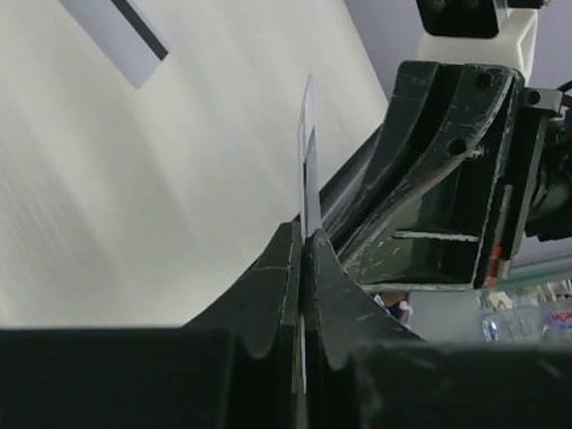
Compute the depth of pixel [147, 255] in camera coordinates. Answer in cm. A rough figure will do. 29 centimeters
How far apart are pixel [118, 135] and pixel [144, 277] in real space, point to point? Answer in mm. 82 millimeters
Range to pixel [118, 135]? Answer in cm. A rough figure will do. 29 centimeters
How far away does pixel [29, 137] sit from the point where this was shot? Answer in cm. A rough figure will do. 25 centimeters
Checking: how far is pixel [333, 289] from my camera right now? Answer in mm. 98 millimeters
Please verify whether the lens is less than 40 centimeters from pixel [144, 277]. yep
